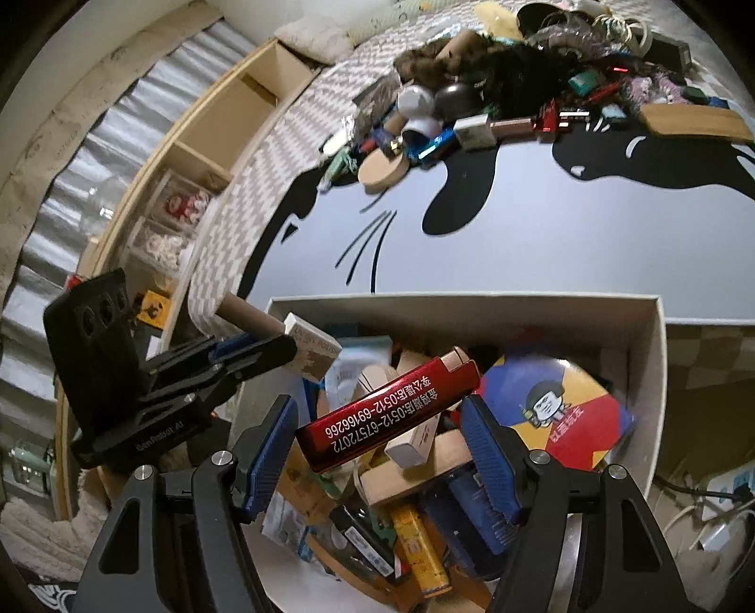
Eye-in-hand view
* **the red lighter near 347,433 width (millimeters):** 20
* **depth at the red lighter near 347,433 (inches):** 4.2
